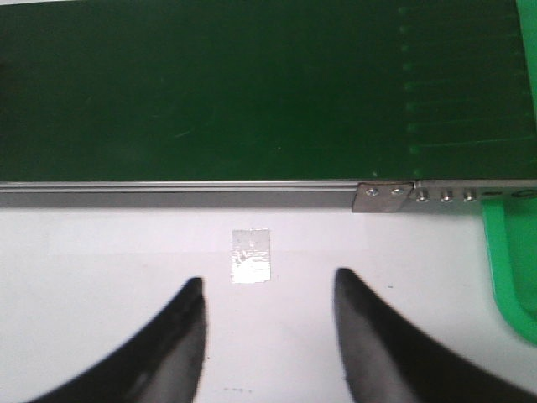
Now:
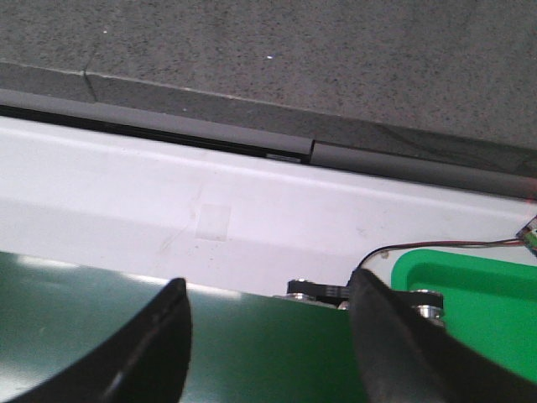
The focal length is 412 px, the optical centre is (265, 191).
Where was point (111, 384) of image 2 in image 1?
on the gripper
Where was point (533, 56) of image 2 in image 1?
out of view
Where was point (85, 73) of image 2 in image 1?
out of view
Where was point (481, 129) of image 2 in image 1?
out of view
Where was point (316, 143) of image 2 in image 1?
out of view
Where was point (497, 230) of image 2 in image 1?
out of view
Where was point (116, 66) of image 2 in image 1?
out of view
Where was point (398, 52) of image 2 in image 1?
out of view
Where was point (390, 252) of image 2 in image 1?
out of view
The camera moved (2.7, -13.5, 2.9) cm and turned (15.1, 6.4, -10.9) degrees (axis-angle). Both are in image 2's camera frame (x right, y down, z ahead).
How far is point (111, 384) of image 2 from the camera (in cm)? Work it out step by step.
In image 1: it moves with the camera, so can't triangulate
Depth ≈ 6.6 cm
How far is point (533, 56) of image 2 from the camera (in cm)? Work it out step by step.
In image 1: out of view, so can't triangulate
Depth ≈ 44.4 cm
